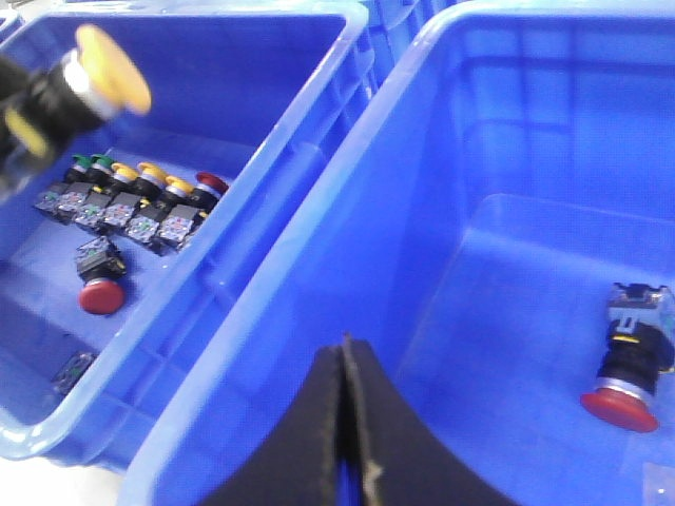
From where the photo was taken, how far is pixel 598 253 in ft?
1.14

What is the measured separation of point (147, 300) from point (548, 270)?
0.841 feet

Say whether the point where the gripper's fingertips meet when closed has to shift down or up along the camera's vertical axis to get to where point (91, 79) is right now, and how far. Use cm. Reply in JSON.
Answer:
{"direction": "up", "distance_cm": 9.3}

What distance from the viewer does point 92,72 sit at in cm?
19.6

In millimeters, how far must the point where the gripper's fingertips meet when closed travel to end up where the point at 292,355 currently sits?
129

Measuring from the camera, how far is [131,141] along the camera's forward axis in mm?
624

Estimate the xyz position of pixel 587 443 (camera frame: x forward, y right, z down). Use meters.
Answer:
(0.282, 0.133, 0.109)

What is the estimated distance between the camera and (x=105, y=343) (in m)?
0.44

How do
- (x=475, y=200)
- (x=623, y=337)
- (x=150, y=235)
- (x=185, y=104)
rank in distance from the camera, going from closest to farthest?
(x=623, y=337), (x=475, y=200), (x=150, y=235), (x=185, y=104)

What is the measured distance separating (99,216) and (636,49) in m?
0.47

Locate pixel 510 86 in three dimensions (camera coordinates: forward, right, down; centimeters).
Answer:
(31.8, 10.3, -9.5)

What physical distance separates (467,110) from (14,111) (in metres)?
0.25

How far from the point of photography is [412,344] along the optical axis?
35.0cm

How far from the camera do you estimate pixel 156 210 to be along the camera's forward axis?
49.0 cm

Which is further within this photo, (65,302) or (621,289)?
(65,302)

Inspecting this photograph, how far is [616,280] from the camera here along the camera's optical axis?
334mm

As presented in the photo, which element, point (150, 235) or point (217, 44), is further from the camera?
point (150, 235)

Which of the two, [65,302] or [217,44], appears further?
[65,302]

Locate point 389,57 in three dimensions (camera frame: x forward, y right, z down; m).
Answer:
(0.369, 0.034, -0.131)

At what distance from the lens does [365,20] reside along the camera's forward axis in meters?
0.33

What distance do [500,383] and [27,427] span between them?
252mm

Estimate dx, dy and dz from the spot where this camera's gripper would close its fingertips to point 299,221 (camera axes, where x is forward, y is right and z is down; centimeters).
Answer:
(13.0, -2.1, -4.1)

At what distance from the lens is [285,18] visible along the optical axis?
1.178ft

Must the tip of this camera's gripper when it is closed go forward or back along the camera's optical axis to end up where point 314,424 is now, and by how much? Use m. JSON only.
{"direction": "back", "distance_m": 0.036}

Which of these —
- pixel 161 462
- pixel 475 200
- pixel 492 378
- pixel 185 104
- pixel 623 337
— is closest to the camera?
pixel 161 462

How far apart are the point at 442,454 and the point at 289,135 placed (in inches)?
9.19

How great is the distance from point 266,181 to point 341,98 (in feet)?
0.26
